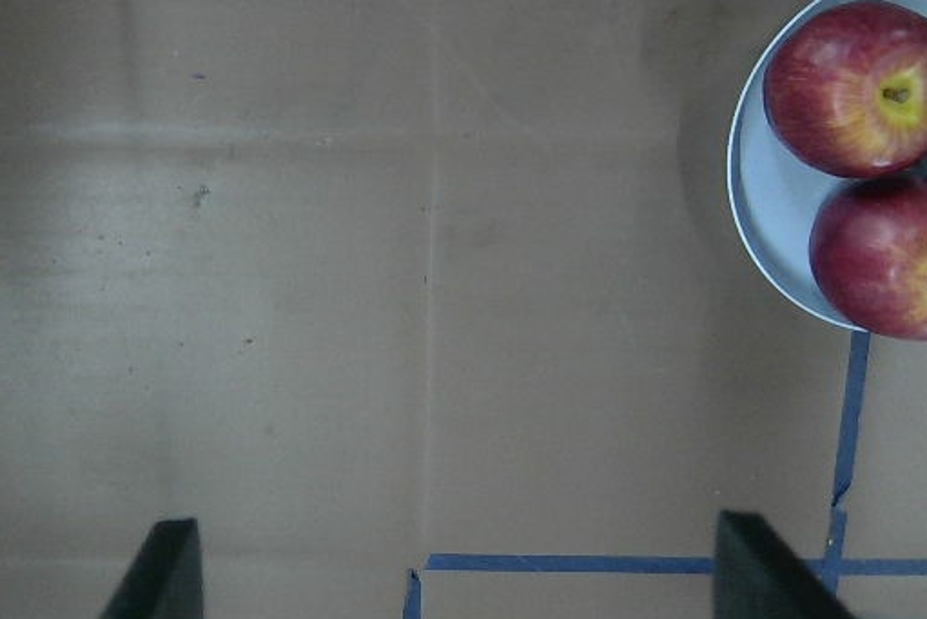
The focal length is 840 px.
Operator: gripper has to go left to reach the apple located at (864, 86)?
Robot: No
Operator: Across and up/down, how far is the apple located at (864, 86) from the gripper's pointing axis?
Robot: 18.8 cm right, 10.2 cm up
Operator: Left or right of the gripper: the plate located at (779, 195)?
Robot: Right
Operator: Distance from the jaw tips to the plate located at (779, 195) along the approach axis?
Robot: About 27.2 cm
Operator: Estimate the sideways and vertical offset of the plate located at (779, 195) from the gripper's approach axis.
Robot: 18.5 cm right, 5.2 cm up
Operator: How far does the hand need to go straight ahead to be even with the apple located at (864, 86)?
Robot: About 20.4 cm
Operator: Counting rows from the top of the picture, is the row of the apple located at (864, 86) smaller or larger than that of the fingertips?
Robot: Smaller
